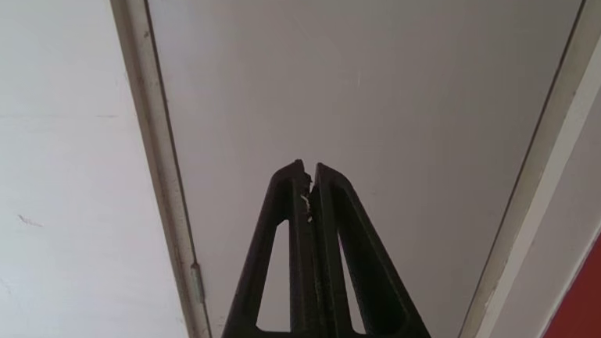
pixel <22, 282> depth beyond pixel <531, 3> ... 28.8 centimetres
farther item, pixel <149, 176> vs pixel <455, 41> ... pixel <149, 176>
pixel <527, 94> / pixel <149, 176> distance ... 52.2 centimetres
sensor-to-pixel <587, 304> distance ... 78.5 centimetres
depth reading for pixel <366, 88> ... 67.5 centimetres
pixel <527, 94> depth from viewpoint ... 67.7 centimetres
